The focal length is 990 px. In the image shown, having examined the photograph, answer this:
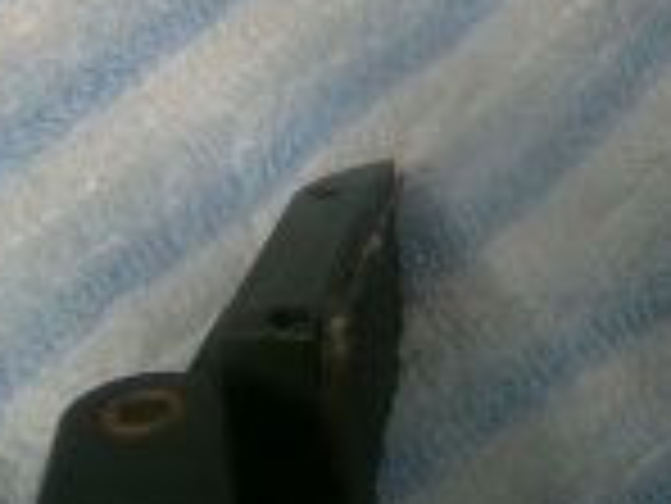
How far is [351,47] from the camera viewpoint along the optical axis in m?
0.111

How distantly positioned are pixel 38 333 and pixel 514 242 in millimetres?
49

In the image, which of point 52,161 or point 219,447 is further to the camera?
point 52,161

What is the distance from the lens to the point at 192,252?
0.342 feet

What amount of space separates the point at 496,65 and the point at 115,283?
46mm

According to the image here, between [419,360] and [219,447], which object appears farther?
[419,360]

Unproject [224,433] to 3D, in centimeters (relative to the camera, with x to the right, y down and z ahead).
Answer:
(-0.7, 1.2, 6.9)

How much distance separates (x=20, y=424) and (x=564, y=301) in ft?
0.179

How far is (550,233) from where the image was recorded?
9.7 cm

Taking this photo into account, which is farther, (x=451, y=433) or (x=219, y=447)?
(x=451, y=433)

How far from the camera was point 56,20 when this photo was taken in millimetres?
119

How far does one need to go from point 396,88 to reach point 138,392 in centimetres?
4.8

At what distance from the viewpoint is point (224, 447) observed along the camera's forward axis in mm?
68

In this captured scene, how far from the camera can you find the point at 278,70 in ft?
0.366

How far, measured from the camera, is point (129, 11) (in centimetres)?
11.8

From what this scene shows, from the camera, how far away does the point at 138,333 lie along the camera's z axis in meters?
0.103

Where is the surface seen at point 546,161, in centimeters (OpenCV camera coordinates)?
(2.2, -0.9, 9.9)

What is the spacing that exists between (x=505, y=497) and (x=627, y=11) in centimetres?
5.2

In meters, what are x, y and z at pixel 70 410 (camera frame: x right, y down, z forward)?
(-0.018, 0.011, 0.072)

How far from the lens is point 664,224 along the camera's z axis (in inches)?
3.74
